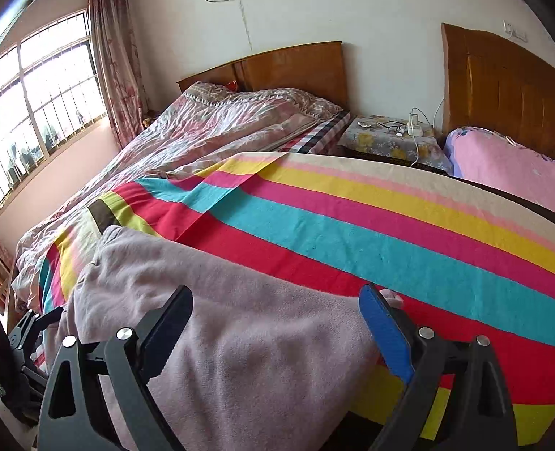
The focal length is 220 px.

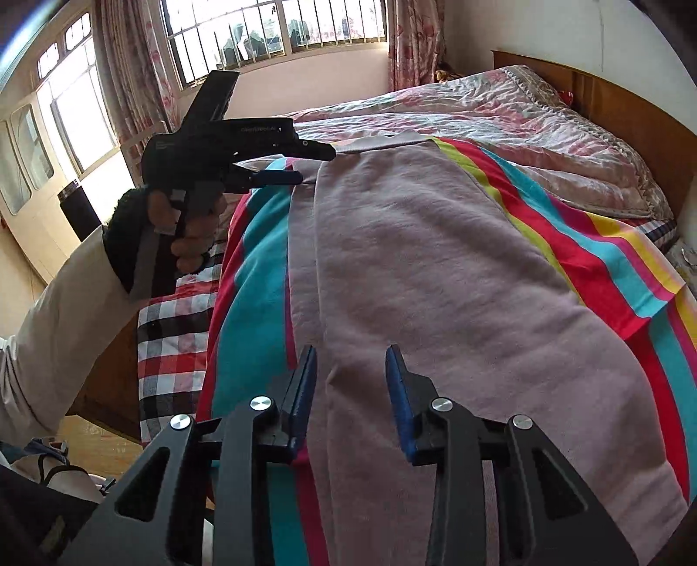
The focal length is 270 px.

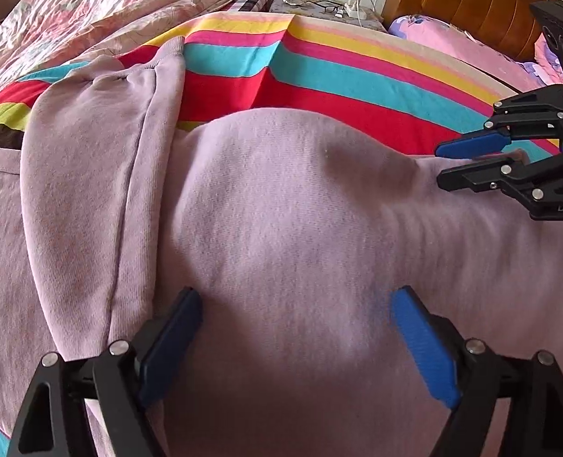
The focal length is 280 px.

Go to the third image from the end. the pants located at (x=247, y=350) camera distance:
128 millimetres
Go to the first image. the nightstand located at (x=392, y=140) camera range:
912 millimetres
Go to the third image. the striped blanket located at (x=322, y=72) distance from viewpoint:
233 millimetres
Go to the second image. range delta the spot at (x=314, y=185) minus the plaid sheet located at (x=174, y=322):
-131 millimetres
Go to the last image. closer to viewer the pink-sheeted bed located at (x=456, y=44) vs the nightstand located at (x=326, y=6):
the pink-sheeted bed
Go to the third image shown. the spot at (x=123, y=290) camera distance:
102 millimetres
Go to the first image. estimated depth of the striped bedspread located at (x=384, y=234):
234 millimetres
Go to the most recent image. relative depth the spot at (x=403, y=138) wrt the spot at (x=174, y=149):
57 millimetres
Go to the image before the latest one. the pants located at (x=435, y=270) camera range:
197 millimetres
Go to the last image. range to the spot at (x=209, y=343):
98 millimetres
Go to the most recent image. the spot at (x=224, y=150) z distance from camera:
134 millimetres
